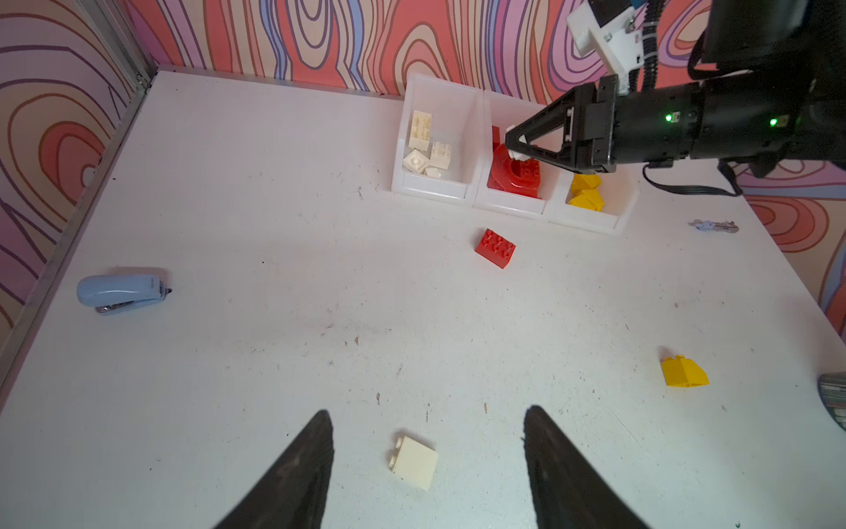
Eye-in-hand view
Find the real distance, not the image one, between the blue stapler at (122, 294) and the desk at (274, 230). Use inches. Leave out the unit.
6.0
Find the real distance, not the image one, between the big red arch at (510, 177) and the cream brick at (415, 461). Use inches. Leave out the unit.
14.6
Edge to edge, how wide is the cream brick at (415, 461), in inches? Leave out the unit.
1.8
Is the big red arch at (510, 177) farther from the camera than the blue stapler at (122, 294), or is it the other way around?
big red arch
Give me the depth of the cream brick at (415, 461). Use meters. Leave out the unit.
0.288
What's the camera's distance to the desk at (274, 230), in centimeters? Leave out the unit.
38.1
